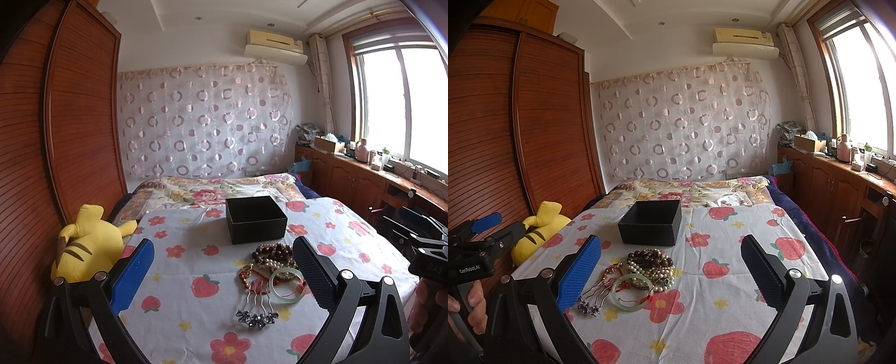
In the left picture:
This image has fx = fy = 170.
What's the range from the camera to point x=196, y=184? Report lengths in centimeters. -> 148.1 centimeters
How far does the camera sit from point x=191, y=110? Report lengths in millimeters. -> 1953 millimeters
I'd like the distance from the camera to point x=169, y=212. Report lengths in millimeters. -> 517 millimeters
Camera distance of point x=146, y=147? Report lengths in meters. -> 2.035 meters
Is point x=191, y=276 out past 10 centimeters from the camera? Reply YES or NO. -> YES
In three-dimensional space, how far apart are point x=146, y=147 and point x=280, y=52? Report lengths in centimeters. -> 214.3 centimeters
